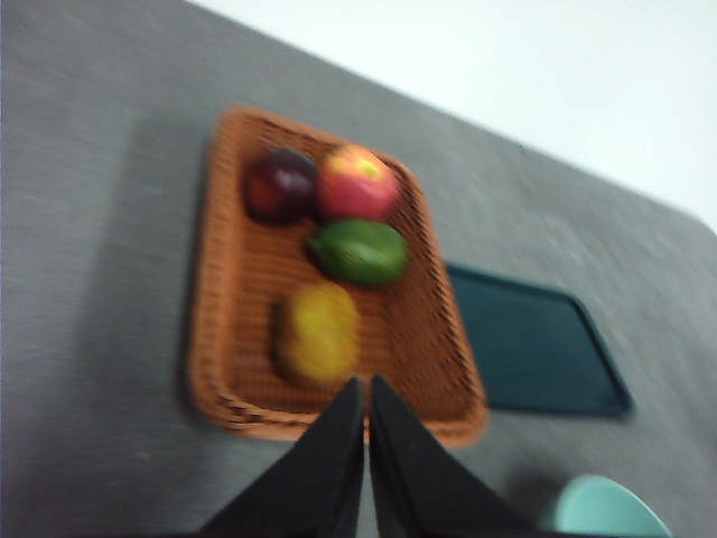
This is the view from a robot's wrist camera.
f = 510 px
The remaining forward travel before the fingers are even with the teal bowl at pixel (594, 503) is 19.4 cm.
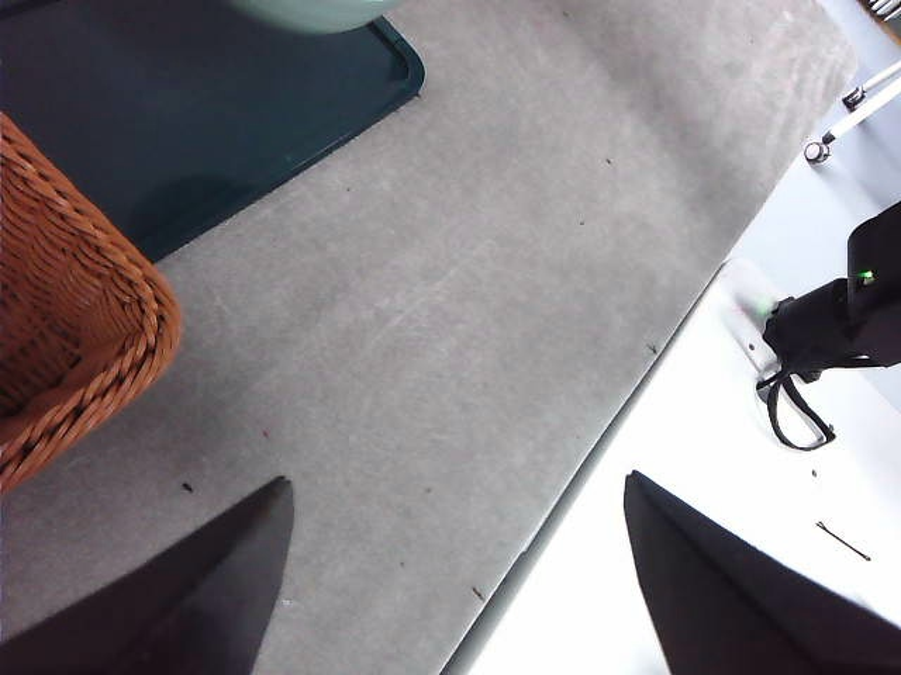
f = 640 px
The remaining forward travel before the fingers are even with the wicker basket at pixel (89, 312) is 15.9 cm.
